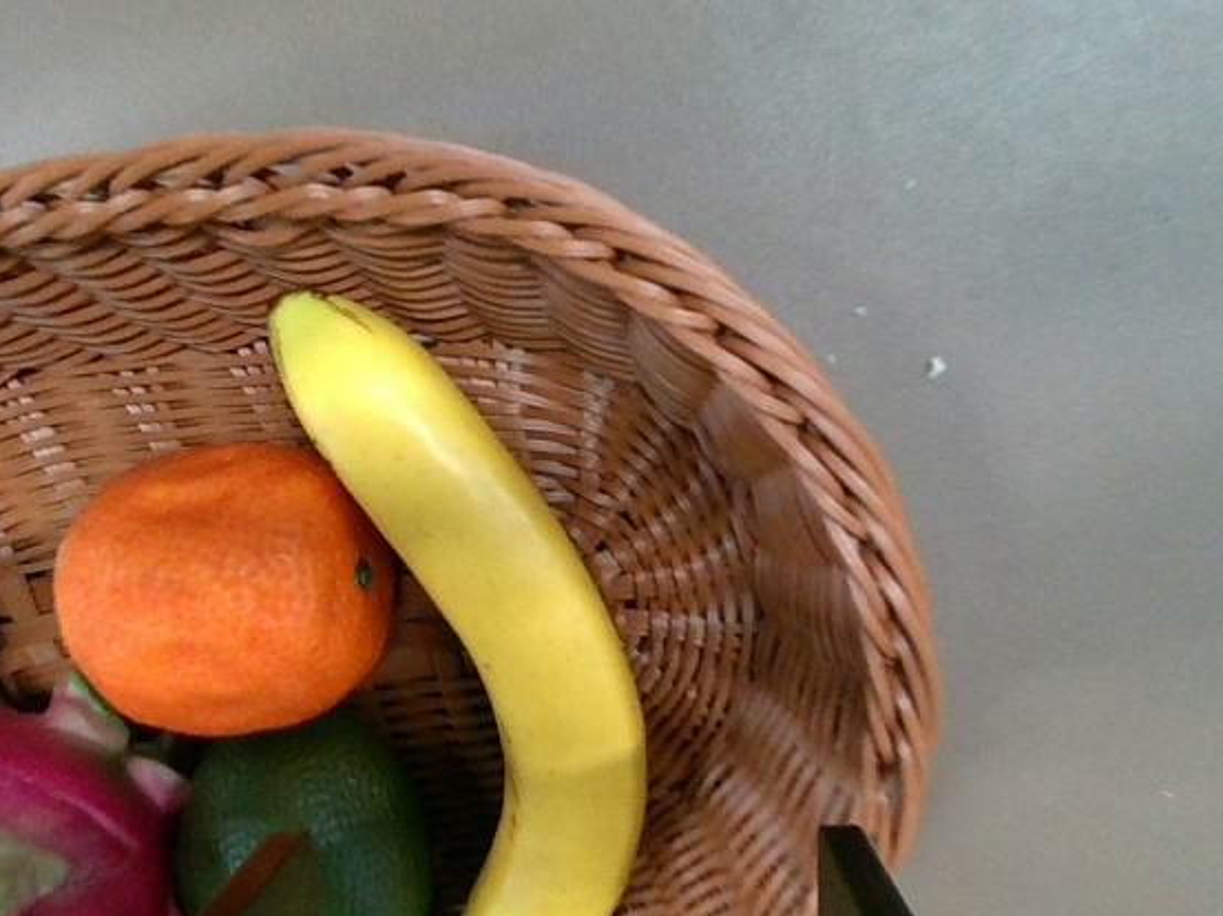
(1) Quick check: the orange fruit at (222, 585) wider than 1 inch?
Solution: yes
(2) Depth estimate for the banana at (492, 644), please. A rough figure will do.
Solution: 8 inches
